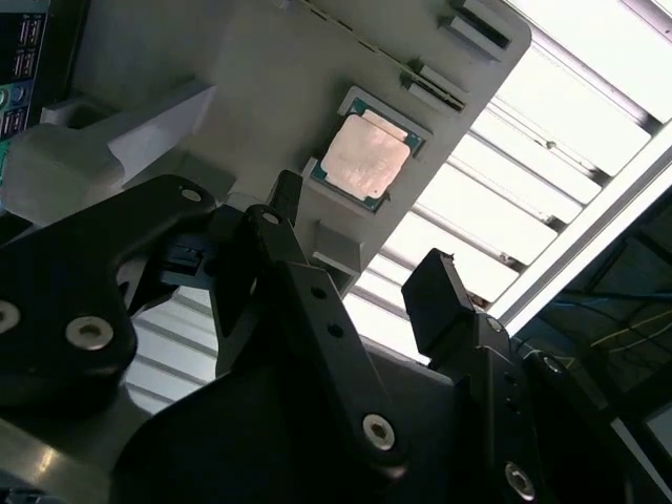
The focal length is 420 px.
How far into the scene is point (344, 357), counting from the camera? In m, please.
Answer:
0.072 m
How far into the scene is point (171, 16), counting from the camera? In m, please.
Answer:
0.222 m
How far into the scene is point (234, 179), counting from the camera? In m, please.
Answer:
0.267 m
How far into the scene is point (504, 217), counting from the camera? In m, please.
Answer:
0.285 m
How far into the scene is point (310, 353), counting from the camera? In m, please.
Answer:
0.072 m
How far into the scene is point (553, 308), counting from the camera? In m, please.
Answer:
1.274 m
